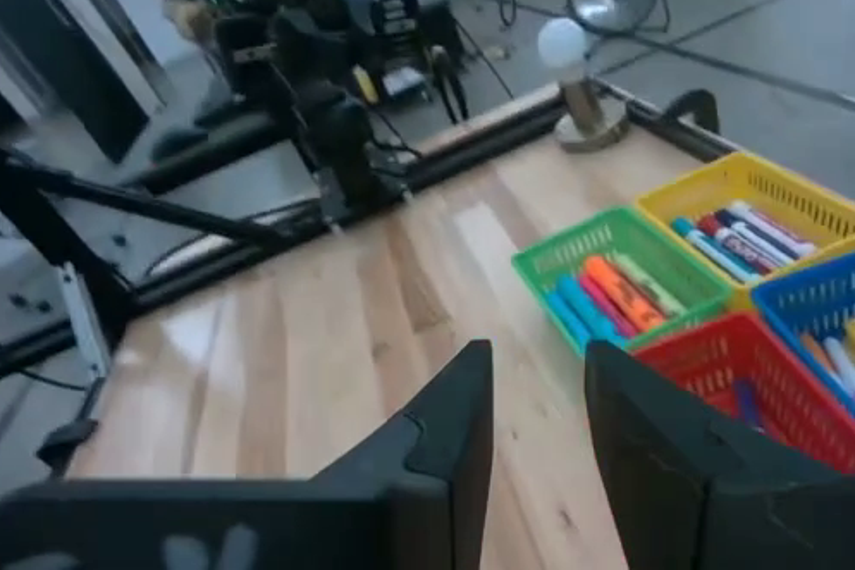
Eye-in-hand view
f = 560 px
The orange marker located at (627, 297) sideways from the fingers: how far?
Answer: 4 inches right
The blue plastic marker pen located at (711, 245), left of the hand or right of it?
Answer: Right
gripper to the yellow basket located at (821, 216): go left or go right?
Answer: Right
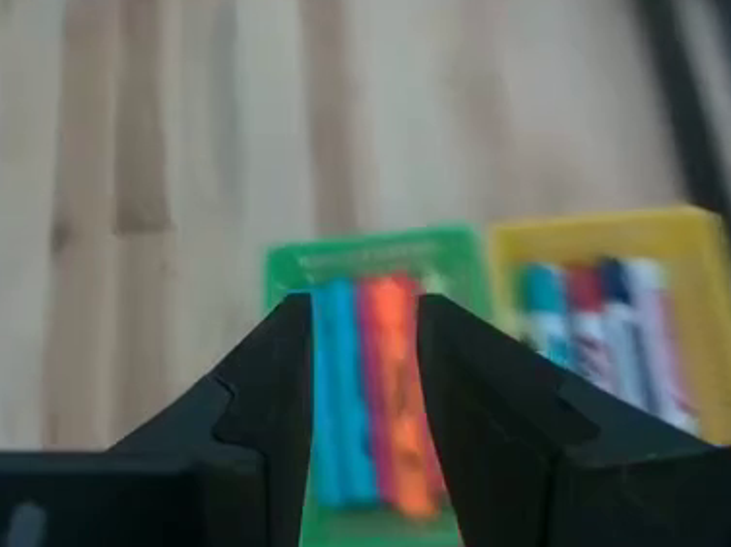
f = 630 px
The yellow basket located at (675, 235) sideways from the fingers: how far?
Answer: 7 inches right
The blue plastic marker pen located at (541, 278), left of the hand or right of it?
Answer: Right
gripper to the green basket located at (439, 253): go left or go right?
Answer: Right
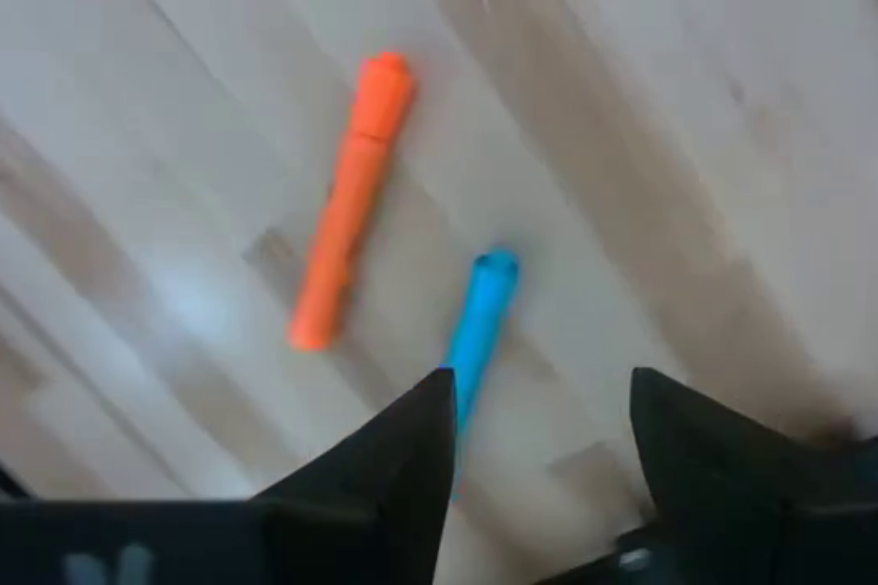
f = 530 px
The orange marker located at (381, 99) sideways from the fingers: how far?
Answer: 2 inches left
